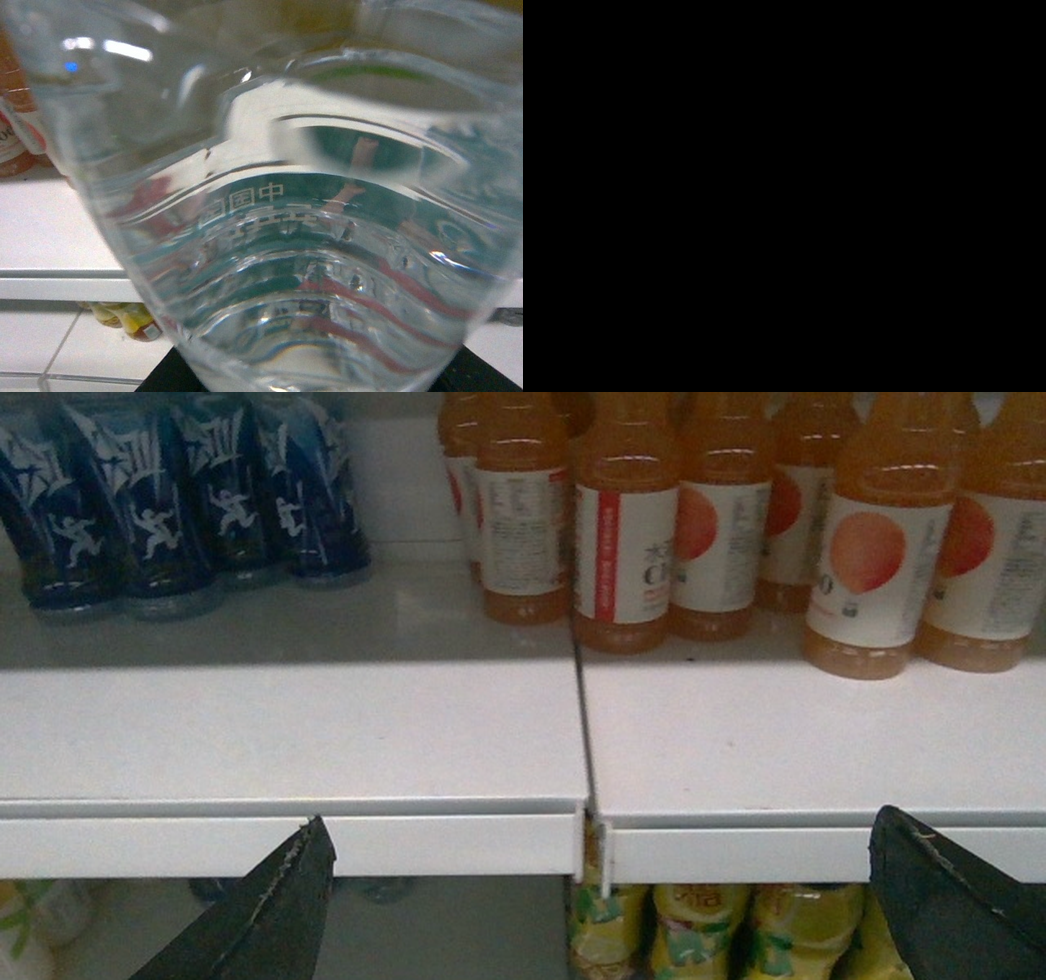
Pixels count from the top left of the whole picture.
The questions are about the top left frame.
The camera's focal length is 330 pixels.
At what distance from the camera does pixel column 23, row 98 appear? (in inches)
12.1 in
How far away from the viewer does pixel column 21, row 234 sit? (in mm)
356 mm
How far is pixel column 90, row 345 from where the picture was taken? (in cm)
55.7 cm
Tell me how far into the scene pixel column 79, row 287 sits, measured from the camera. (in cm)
30.5 cm
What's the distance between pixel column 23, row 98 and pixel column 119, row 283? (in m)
0.199 m
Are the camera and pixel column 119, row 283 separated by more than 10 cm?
yep
